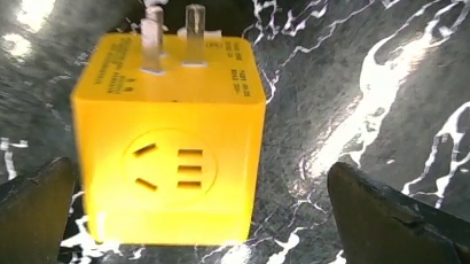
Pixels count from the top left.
**Is the yellow cube plug within 4.1 cm of the gripper's line of approach? Answer yes or no.**
yes

